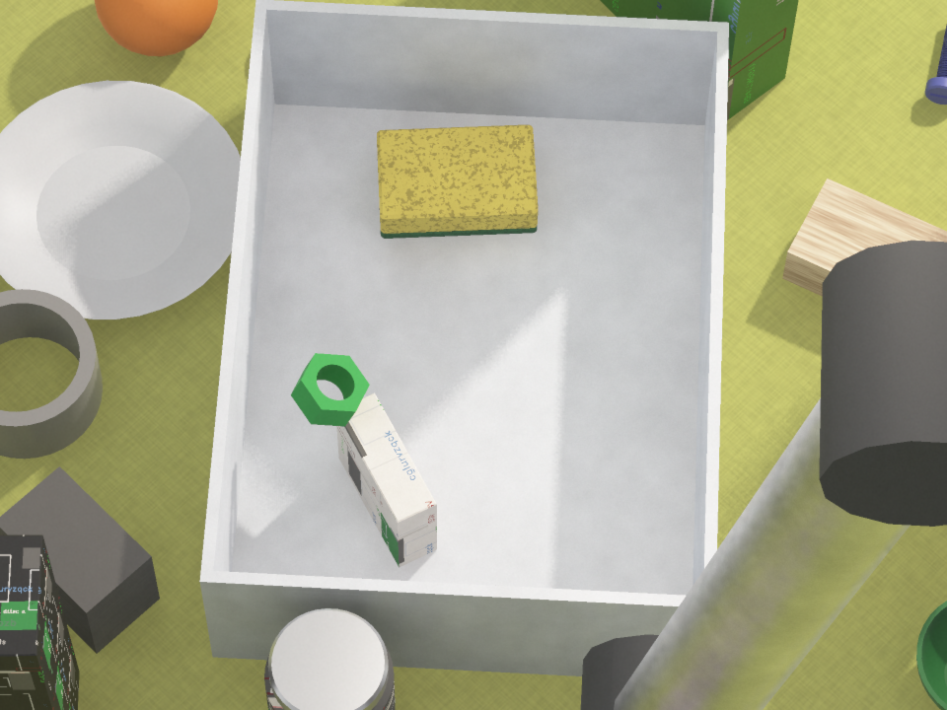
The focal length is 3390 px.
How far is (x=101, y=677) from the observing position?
81.60 inches

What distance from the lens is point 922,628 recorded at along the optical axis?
2.053m

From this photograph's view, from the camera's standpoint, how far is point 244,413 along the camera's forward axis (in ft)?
6.997

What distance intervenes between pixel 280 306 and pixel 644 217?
0.245 metres

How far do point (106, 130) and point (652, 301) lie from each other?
0.378 meters

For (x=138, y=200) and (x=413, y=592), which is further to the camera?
(x=138, y=200)

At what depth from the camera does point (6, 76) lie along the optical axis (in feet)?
7.424

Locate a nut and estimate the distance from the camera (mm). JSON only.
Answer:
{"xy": [336, 375], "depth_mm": 2072}

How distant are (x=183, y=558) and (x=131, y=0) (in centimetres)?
37.4

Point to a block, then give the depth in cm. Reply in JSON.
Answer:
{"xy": [86, 558], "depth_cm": 203.6}

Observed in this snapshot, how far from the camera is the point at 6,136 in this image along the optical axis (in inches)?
87.26

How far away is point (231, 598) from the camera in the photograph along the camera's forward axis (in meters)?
1.992

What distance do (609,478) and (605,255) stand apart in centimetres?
15.9

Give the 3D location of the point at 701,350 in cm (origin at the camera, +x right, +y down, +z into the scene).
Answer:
(14.4, -0.3, 213.4)

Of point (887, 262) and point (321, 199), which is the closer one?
point (887, 262)

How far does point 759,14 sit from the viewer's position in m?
2.151

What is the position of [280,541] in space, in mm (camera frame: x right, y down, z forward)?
(-120, 116, 2110)

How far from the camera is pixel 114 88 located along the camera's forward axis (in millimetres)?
2234

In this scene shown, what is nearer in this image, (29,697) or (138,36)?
(29,697)
